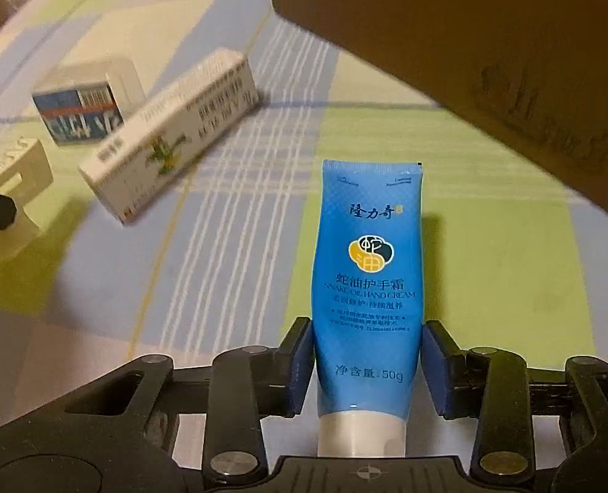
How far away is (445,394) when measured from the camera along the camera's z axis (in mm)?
97

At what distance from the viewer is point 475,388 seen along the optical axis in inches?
3.62

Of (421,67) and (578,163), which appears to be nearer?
(578,163)

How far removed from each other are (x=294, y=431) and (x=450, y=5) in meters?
0.228

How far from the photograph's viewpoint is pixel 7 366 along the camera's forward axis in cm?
22.5

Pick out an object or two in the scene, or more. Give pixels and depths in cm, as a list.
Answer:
- blue hand cream tube (369, 268): 15.3 cm
- brown open box (492, 53): 21.7 cm

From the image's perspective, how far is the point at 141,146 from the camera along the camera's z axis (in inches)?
9.92

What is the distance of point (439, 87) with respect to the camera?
0.272 metres

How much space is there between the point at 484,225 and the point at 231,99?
17.8cm

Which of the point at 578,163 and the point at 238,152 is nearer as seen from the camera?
the point at 578,163

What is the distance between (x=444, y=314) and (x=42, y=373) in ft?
0.706

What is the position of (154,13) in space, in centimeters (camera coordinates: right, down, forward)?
(-16.4, -23.7, 42.0)

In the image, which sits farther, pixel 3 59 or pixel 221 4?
pixel 3 59

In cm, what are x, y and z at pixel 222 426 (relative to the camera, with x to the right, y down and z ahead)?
(-1.4, 3.0, 7.1)

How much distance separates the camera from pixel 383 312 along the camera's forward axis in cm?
14.3

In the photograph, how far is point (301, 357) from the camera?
0.393 feet

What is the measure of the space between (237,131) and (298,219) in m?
0.088

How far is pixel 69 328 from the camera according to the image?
0.764 ft
